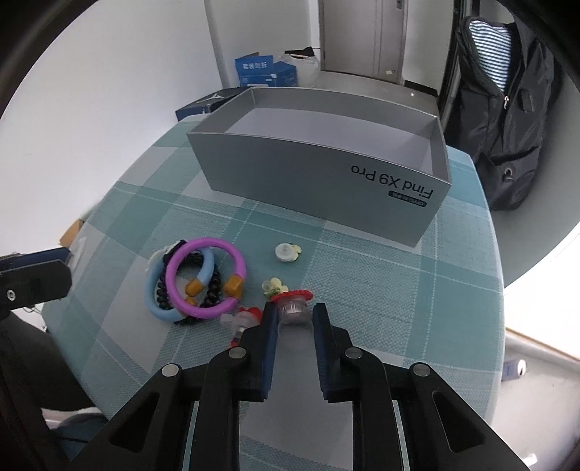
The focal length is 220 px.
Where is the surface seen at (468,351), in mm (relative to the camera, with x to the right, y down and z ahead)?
(111, 64, 101)

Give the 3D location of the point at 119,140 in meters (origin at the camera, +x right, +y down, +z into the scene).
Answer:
(-0.749, -0.470, 0.634)

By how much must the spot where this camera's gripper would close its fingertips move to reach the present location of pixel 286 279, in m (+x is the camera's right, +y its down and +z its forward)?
(-0.007, -0.019, 0.013)

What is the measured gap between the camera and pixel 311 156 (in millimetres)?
119

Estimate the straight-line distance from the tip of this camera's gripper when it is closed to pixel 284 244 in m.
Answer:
0.04

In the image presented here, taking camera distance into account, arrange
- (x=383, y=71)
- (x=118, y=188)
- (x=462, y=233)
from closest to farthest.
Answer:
(x=462, y=233), (x=118, y=188), (x=383, y=71)

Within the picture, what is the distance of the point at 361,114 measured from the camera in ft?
0.55

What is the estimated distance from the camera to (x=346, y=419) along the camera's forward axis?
9.4 cm

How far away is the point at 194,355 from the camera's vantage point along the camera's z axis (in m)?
0.12

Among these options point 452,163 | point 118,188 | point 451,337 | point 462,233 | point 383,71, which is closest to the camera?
point 451,337

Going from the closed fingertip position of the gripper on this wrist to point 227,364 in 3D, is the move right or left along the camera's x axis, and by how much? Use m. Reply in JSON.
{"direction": "left", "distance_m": 0.026}

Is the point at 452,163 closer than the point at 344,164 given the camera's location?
No

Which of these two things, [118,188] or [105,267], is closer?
[105,267]

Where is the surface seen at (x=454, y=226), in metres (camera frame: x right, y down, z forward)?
(0.131, -0.021, 0.151)

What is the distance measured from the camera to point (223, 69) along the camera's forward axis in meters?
0.93

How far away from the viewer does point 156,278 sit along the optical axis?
13.7 cm

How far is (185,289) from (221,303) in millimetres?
24

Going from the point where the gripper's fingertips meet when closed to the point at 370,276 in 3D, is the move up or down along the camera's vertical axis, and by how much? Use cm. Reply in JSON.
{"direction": "up", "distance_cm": 2.1}

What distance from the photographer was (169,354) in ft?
0.39

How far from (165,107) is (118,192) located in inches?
35.38

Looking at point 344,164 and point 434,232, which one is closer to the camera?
point 344,164

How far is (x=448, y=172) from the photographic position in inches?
3.79

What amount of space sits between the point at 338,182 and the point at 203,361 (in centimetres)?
13.6

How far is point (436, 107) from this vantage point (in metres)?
1.29

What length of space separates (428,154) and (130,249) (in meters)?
0.28

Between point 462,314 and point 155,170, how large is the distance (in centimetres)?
33.6

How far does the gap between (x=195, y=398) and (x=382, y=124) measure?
0.23 m
